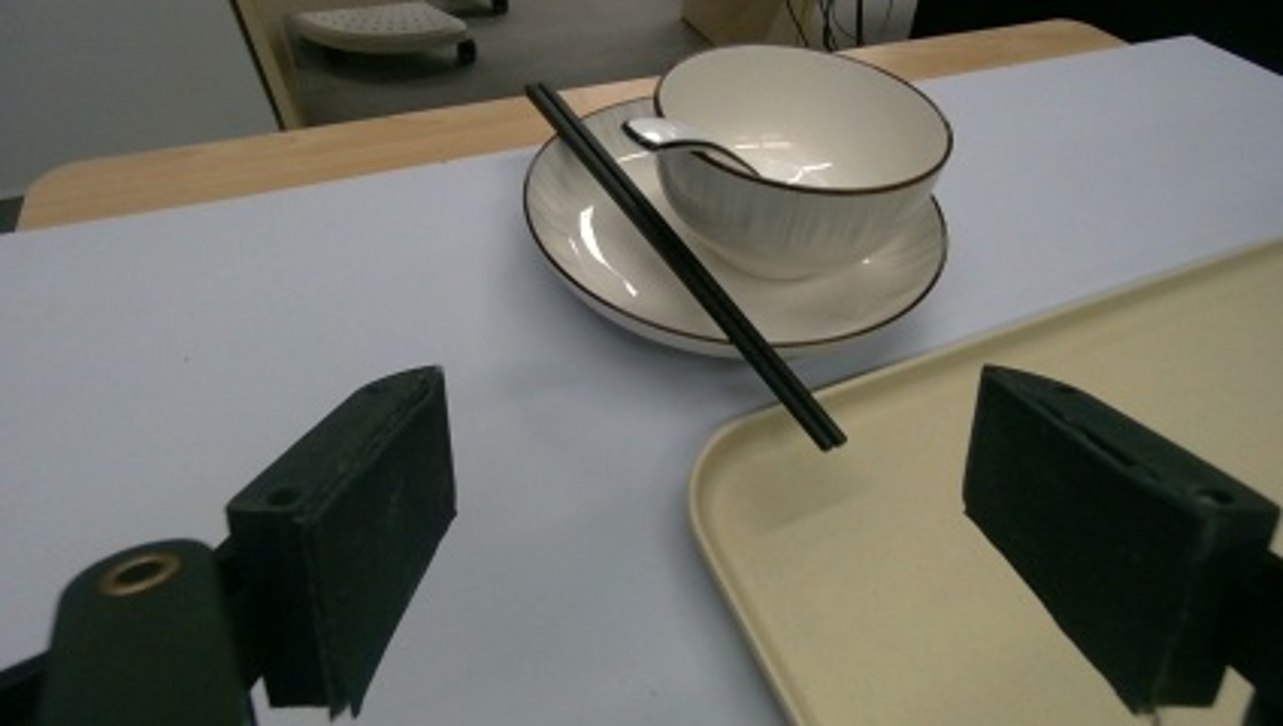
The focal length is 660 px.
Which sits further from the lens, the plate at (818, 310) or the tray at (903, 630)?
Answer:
the plate
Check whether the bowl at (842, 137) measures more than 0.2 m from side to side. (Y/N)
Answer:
N
